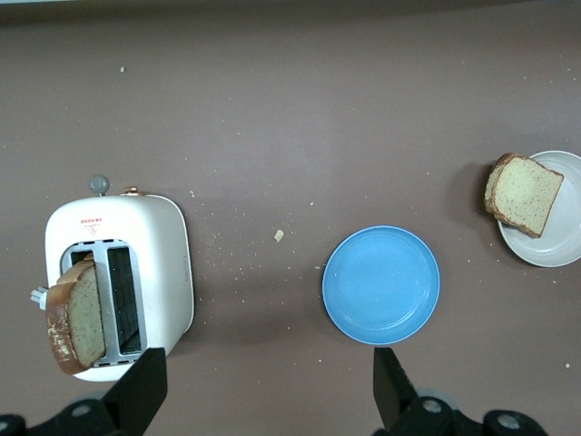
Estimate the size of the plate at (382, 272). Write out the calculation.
Physical span: about 19.7 cm
Edge pixels: (338, 327), (423, 243)
Span in the image = sqrt((423 - 338)^2 + (327 - 243)^2) = 120 px
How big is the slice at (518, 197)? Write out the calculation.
Physical span: about 10.9 cm
Edge pixels: (508, 223), (533, 160)
Span in the image = sqrt((533 - 508)^2 + (223 - 160)^2) = 68 px
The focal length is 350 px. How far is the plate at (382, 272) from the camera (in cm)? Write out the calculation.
Depth = focal length * physical span / span in the image = 350 * 19.7 / 120 = 57.5 cm
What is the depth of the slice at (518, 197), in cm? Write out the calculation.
Depth = focal length * physical span / span in the image = 350 * 10.9 / 68 = 56.1 cm
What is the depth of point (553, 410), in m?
0.631
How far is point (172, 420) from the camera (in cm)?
58.4
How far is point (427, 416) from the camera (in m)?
0.098
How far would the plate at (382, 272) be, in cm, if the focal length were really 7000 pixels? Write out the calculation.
Depth = focal length * physical span / span in the image = 7000 * 19.7 / 120 = 1149.2 cm
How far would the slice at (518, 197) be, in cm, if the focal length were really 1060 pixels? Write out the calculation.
Depth = focal length * physical span / span in the image = 1060 * 10.9 / 68 = 169.9 cm
